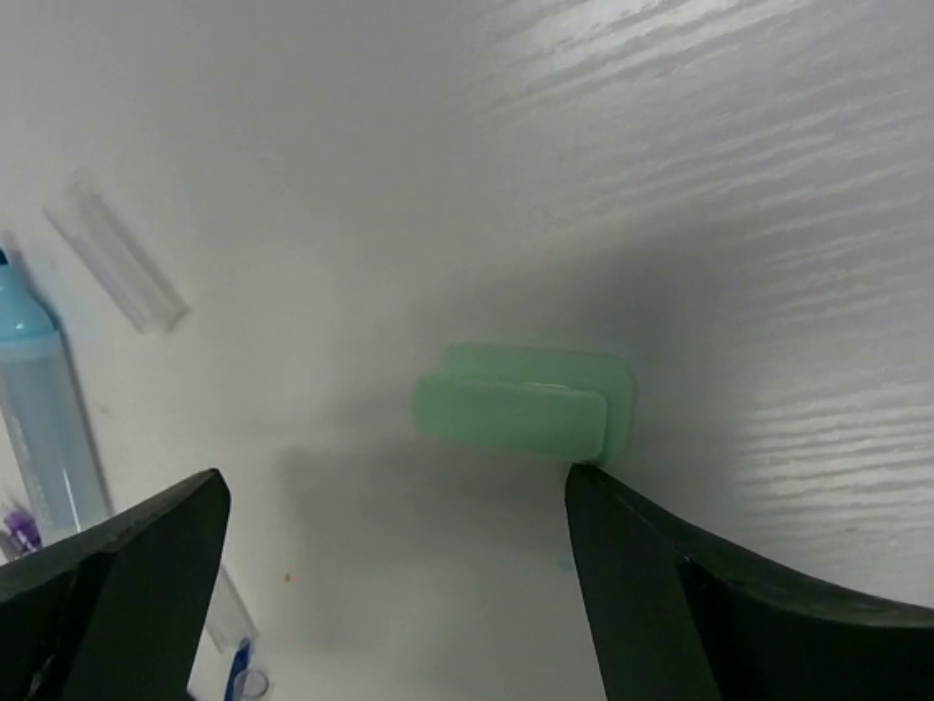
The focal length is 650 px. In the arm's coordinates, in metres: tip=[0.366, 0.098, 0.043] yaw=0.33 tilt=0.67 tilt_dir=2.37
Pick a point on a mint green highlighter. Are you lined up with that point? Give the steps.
Mint green highlighter: at (549, 403)
Where the gripper would land, going straight down: (424, 453)
Error right in the picture ~ 0.031 m
Error up in the picture ~ 0.016 m
Picture right, in the arm's axes = (cos(yaw), sin(yaw)) = (cos(0.33), sin(0.33)) = (0.946, 0.324)
Picture up, in the arm's axes = (-sin(yaw), cos(yaw)) = (-0.324, 0.946)
Move = error right * picture right + error up * picture up = 0.031 * (0.946, 0.324) + 0.016 * (-0.324, 0.946) = (0.024, 0.025) m
New position = tip + move = (0.366, 0.098) + (0.024, 0.025) = (0.390, 0.123) m
Distance to move = sqrt(0.024**2 + 0.025**2) = 0.035 m
Lined up (within 0.02 m)? 0.035 >= 0.02, so no
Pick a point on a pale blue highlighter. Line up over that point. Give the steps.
Pale blue highlighter: at (23, 345)
Where the gripper would land, going straight down: (424, 453)
Error right in the picture ~ -0.116 m
Error up in the picture ~ 0.024 m
Picture right, in the arm's axes = (cos(yaw), sin(yaw)) = (cos(0.33), sin(0.33)) = (0.946, 0.324)
Picture up, in the arm's axes = (-sin(yaw), cos(yaw)) = (-0.324, 0.946)
Move = error right * picture right + error up * picture up = -0.116 * (0.946, 0.324) + 0.024 * (-0.324, 0.946) = (-0.118, -0.015) m
New position = tip + move = (0.366, 0.098) + (-0.118, -0.015) = (0.248, 0.083) m
Distance to move = sqrt((-0.118)**2 + (-0.015)**2) = 0.119 m
Lined up to begin with (within 0.02 m)? 0.119 >= 0.02, so no
